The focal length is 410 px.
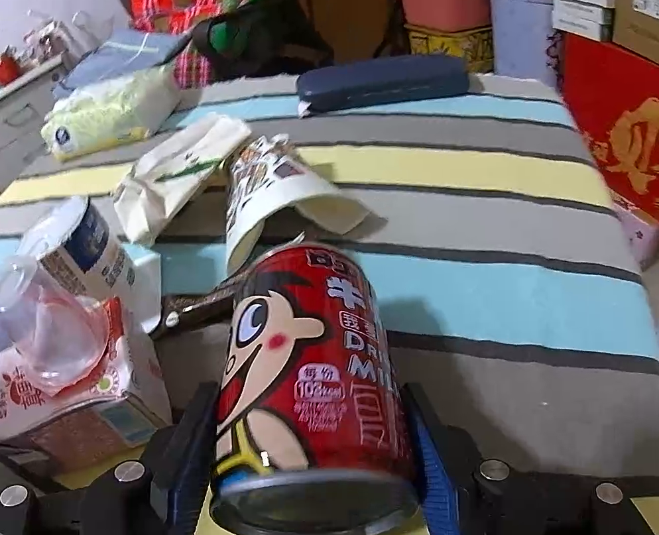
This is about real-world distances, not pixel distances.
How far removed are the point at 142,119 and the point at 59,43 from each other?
1110mm

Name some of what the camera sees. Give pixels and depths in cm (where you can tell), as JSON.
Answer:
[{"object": "clear plastic cup", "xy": [50, 315]}, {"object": "red milk can", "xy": [308, 382], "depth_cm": 8.7}, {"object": "red-and-white carton", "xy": [76, 402], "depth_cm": 11.6}]

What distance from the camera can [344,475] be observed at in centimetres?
7.2

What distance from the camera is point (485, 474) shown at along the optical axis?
6.9cm

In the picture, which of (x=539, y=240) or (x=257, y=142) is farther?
(x=257, y=142)

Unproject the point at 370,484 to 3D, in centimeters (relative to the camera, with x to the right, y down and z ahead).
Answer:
(0.9, 4.4, 7.4)

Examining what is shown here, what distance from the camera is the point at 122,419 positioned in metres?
0.123

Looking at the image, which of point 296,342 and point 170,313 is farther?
point 170,313

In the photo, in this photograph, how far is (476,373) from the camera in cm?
14.0

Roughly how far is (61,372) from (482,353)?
0.158 m

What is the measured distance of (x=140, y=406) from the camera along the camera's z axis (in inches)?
4.90

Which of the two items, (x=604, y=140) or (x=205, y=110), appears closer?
(x=205, y=110)

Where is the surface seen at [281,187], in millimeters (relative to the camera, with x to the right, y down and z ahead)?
(-22, -37, 183)

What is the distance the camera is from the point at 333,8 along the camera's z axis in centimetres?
85.1

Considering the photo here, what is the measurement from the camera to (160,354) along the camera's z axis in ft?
0.550

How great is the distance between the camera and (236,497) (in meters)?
0.075

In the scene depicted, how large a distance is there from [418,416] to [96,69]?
0.955 meters

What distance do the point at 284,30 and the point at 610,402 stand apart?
849mm
